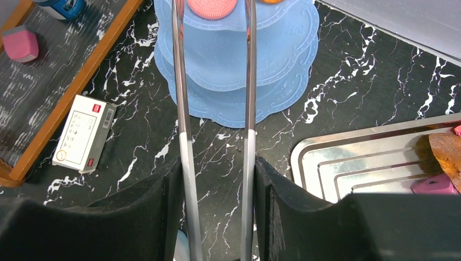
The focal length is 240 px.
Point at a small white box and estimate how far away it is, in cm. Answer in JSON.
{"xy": [88, 122], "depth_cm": 36.6}
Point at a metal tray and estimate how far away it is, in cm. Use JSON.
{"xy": [372, 160], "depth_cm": 37.0}
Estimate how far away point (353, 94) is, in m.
0.38
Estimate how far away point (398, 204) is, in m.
0.03
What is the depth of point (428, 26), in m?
0.37
